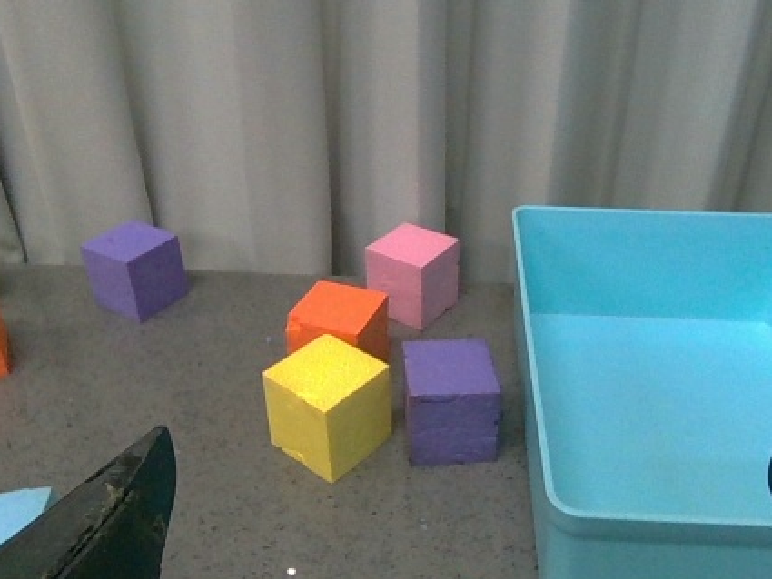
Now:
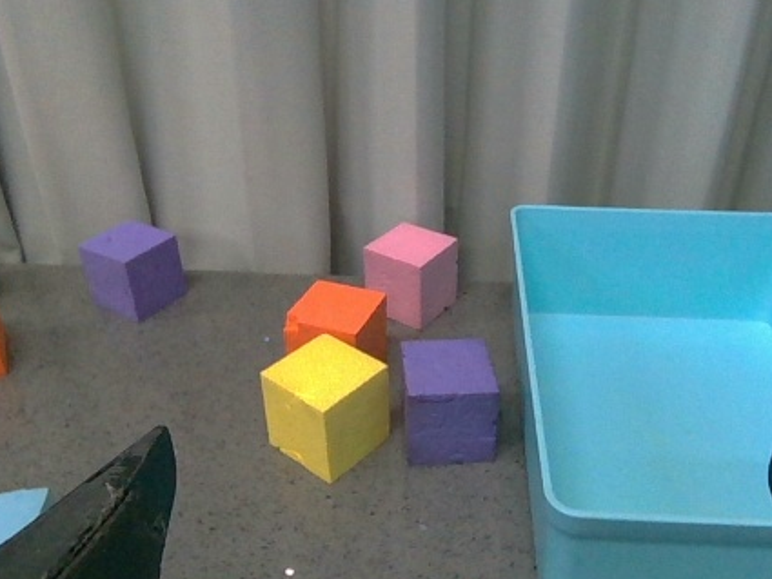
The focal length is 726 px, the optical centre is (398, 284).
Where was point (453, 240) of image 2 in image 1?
[454, 241]
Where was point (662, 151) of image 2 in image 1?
[663, 152]
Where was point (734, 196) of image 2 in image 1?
[737, 198]
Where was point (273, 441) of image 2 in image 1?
[275, 441]
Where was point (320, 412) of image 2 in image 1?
[322, 413]
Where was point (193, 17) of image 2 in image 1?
[195, 17]
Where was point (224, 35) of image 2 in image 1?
[226, 35]
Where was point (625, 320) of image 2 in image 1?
[626, 321]
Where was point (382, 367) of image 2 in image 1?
[383, 367]
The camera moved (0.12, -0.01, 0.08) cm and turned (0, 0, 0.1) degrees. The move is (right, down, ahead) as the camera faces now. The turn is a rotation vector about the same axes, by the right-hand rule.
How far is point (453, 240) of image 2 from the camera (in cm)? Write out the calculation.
In image 1: (454, 241)
Lens distortion: small
Corrected for the turn = (454, 241) rotated by (0, 0, -0.1) degrees = (454, 241)
Disparity in x = 454 - 453 = 1 px, too small to triangulate
Estimated depth ≈ 64.1 cm
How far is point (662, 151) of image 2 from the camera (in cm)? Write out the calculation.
In image 1: (663, 152)
Lens distortion: small
Corrected for the turn = (663, 152) rotated by (0, 0, -0.1) degrees = (663, 152)
Disparity in x = 663 - 662 = 1 px, too small to triangulate
Estimated depth ≈ 66.3 cm
